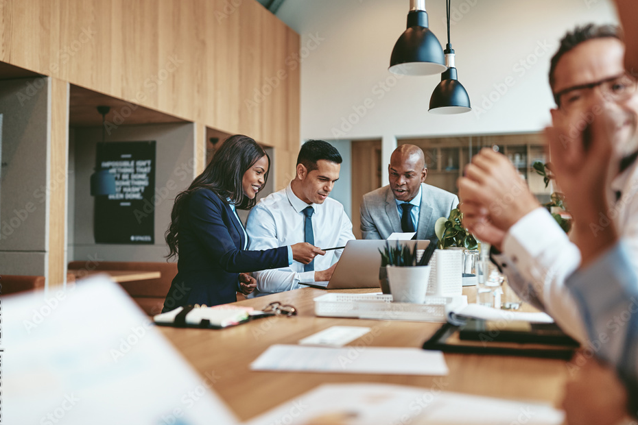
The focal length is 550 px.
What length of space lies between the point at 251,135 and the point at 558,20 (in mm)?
3448

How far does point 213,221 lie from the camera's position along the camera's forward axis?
243 centimetres

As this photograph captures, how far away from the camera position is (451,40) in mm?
6022

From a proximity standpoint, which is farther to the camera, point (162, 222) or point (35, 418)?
point (162, 222)

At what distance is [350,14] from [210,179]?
4509mm

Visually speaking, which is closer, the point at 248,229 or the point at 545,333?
the point at 545,333

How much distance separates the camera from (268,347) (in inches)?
40.0

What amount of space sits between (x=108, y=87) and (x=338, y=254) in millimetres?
1921

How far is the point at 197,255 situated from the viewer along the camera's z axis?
250 centimetres

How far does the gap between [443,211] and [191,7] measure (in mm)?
2778

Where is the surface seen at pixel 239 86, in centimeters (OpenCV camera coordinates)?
(-79, -126, 549)

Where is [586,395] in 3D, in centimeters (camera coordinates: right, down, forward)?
(29, 20, 59)

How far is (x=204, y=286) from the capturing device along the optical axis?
8.15ft

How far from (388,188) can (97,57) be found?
210 cm

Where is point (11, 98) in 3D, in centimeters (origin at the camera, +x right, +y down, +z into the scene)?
(-180, -67, 323)

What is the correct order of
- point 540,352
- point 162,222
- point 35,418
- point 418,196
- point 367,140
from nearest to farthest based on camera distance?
point 35,418
point 540,352
point 418,196
point 162,222
point 367,140

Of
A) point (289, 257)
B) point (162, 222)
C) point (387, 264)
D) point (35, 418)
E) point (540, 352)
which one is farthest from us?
point (162, 222)

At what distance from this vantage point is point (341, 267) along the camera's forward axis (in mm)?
2053

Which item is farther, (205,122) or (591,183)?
(205,122)

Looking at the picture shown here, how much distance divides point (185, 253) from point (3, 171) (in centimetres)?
154

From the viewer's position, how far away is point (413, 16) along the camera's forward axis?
2428mm

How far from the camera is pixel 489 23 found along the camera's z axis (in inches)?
235

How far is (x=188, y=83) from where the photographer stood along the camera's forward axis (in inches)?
182
